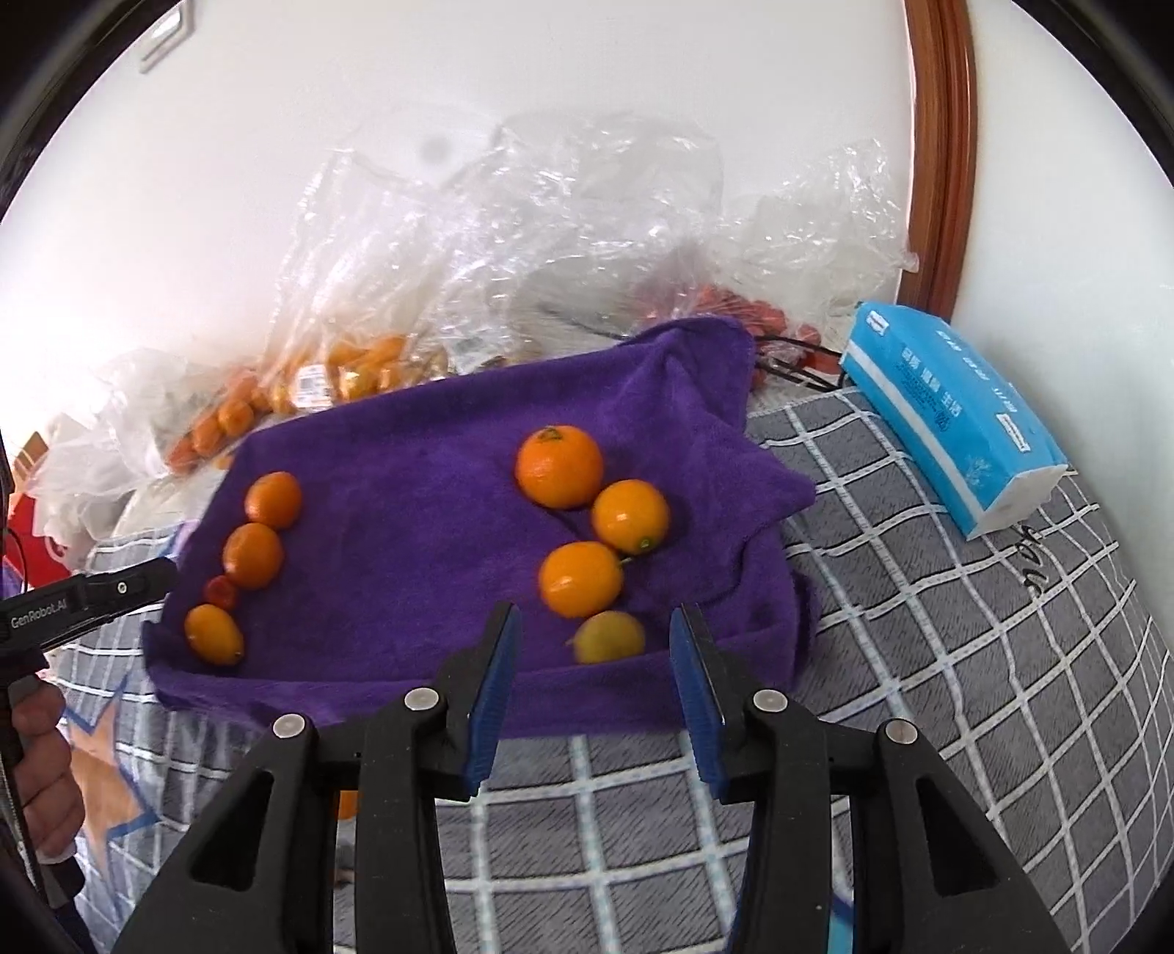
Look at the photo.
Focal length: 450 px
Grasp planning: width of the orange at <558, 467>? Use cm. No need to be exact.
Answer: 5 cm
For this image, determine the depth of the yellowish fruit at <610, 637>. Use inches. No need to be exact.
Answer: 6 in
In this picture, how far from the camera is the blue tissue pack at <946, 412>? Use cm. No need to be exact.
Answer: 19 cm
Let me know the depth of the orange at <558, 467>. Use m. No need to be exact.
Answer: 0.22 m
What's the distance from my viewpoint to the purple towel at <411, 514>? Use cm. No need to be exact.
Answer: 25 cm
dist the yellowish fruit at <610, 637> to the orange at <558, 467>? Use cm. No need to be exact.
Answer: 9 cm
